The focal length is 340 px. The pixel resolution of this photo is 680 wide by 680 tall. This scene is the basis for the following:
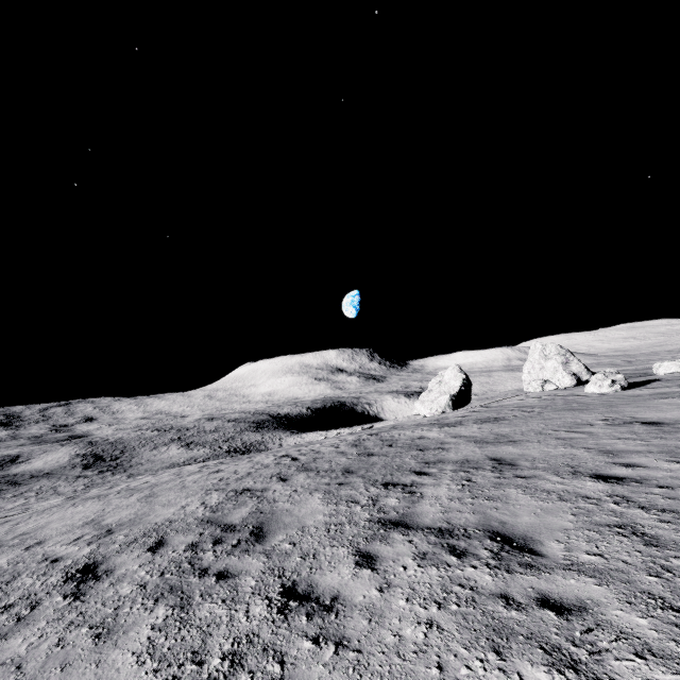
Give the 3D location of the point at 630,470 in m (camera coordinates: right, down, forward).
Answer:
(5.53, 2.47, 6.46)

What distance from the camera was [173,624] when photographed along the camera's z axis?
3896 millimetres

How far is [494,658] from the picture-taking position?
2789 mm

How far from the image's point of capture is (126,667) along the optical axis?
3.33 metres

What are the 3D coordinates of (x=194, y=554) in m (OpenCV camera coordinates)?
(-2.43, 3.58, 5.69)

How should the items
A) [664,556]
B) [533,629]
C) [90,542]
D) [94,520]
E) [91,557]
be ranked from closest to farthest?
[533,629] < [664,556] < [91,557] < [90,542] < [94,520]

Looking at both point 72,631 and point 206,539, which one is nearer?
point 72,631

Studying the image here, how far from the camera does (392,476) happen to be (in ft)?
28.1

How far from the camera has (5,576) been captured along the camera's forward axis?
20.1ft

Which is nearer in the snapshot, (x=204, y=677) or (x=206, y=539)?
(x=204, y=677)

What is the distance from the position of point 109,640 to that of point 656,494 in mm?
7626

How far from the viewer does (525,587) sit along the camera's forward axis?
11.7 feet

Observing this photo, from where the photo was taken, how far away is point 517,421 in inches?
560

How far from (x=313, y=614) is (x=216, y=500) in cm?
601

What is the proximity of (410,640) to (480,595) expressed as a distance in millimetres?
930

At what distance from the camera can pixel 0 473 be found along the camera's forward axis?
224ft

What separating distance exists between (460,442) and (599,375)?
1517 cm

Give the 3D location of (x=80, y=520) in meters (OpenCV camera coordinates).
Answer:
(-7.31, 5.07, 9.57)

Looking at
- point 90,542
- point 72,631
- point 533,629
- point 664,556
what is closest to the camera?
point 533,629

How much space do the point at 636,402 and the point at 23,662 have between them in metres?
19.0

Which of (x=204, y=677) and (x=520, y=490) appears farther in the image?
(x=520, y=490)

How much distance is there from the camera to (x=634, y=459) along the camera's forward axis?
707cm

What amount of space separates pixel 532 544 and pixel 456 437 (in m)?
9.00
